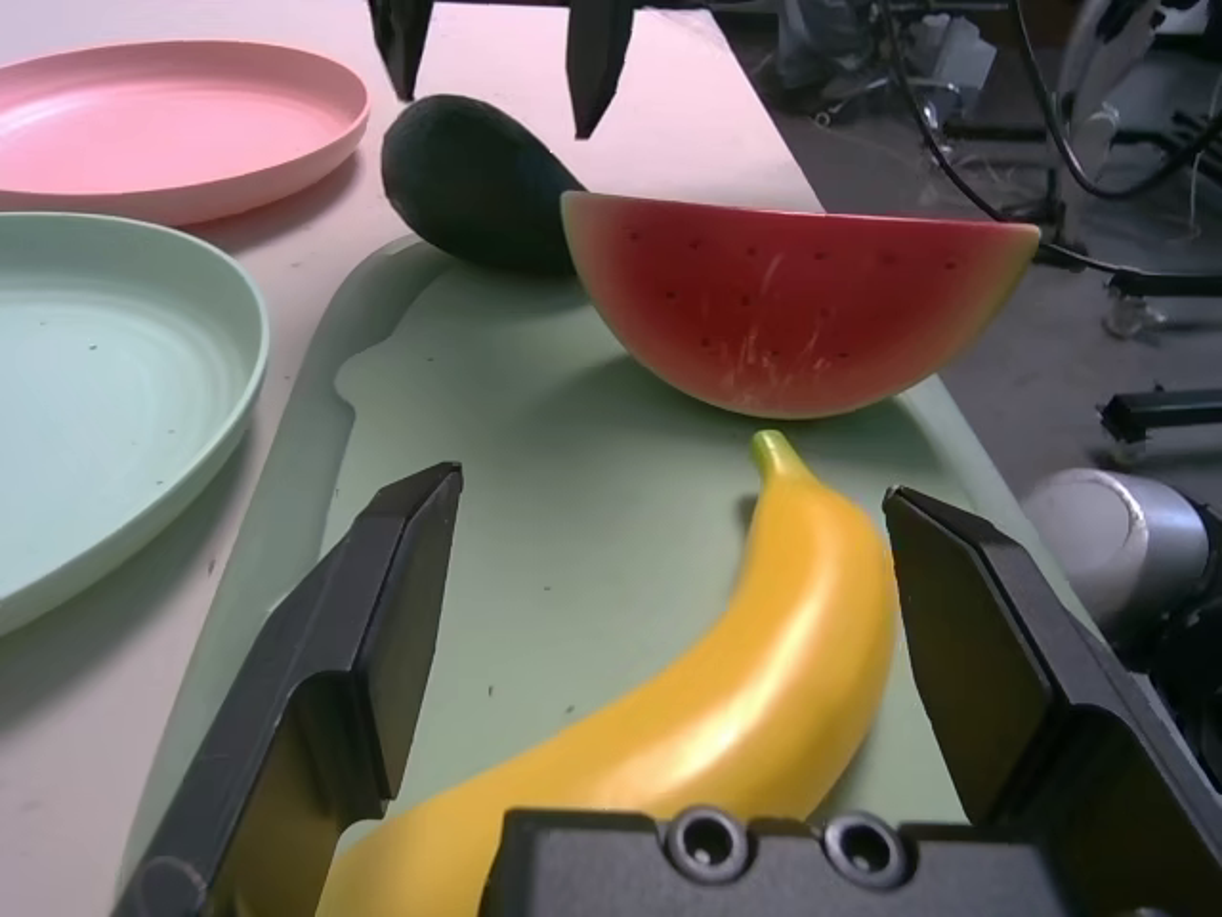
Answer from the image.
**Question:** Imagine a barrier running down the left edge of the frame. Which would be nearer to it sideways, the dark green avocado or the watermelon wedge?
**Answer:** the dark green avocado

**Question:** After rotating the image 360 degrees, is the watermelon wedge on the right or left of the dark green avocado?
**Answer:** right

